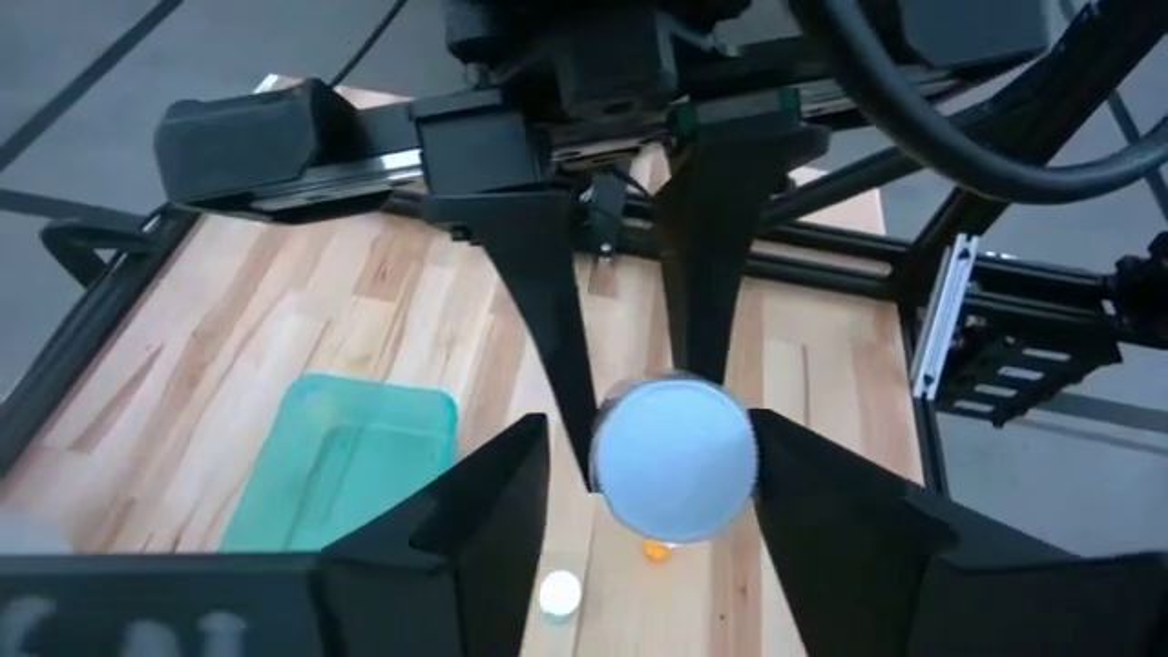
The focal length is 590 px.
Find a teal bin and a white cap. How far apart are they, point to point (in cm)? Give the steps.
Teal bin: at (358, 448), depth ~ 48.4 cm
White cap: at (676, 449), depth ~ 9.6 cm
Gap across the image ~ 21.7 cm
Depth gap = 48.4 - 9.6 = 38.8 cm
Straight-line distance = sqrt(gap across the image**2 + depth gap**2) = sqrt(21.7**2 + 38.8**2) = 44.5 cm
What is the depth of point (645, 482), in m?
0.096
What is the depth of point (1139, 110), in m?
2.182
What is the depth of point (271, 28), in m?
2.260
